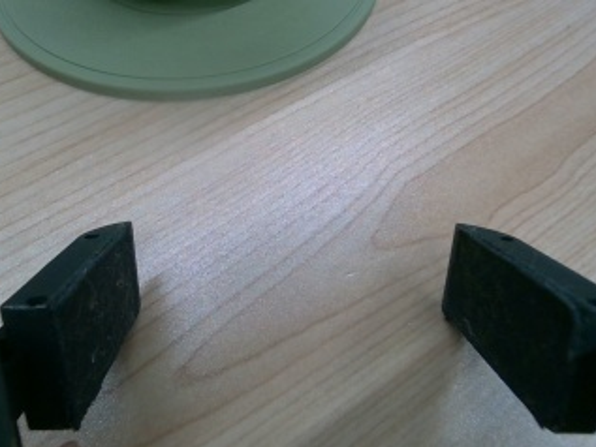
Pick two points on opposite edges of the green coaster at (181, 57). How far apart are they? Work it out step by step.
Physical span ~ 11.5 cm
Edges: (14, 49), (337, 49)
Span in pixels = 337 - 14 = 323 px
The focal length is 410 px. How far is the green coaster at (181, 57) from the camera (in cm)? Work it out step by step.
Distance = focal length * physical span / span in pixels = 410 * 11.5 / 323 = 14.6 cm
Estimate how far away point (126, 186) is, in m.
0.12
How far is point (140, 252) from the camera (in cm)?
10.9
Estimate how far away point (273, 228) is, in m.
0.11
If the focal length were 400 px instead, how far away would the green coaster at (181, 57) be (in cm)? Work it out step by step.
Distance = focal length * physical span / span in pixels = 400 * 11.5 / 323 = 14.2 cm
